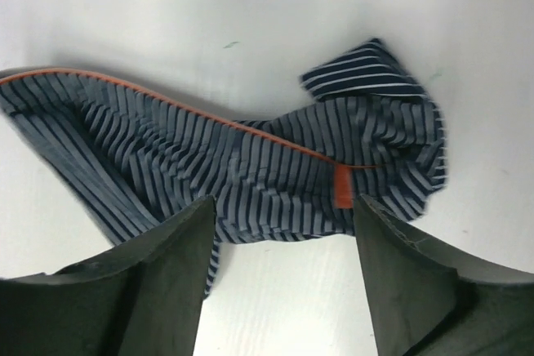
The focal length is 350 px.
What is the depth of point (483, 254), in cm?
25.6
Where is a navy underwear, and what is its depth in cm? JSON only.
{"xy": [211, 168], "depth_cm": 23.8}
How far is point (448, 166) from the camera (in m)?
0.244
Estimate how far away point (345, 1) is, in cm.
22.7
